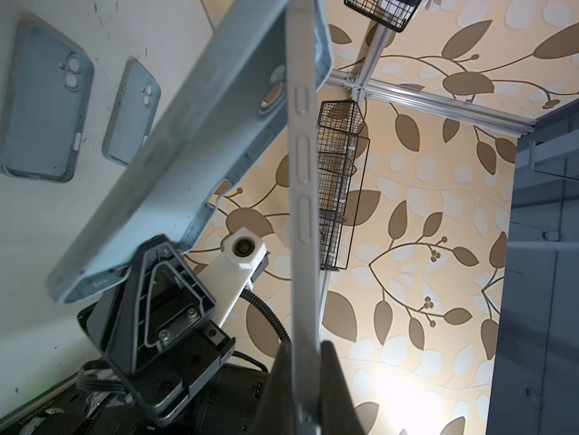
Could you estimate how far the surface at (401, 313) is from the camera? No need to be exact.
around 0.66 meters
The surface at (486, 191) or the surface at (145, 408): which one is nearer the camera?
the surface at (145, 408)
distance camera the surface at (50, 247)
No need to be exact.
around 0.33 meters
